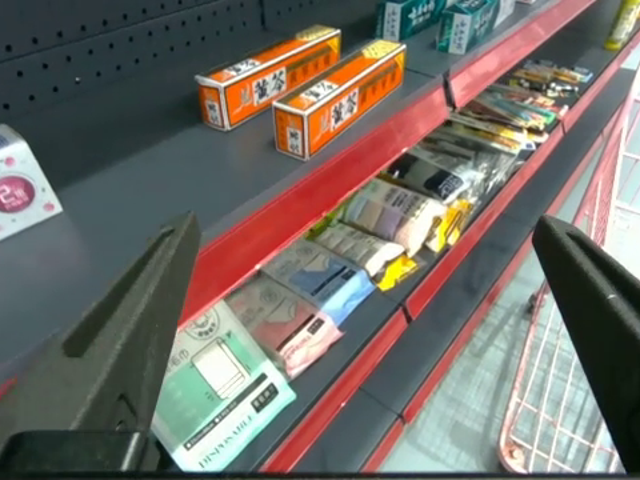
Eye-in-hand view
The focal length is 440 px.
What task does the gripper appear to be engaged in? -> Possibly picking or stocking shelf products.
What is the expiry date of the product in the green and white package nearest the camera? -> Cannot be determined from the photo.
what is distance between the spot at (159,148) and the red-edged shelf located at (352,174)
Report lengths in inches. -> Around 7.1in
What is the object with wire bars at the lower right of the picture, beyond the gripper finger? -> Part of a wire shopping cart.
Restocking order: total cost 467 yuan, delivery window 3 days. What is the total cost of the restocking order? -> The total cost of the restocking order is 467 yuan.
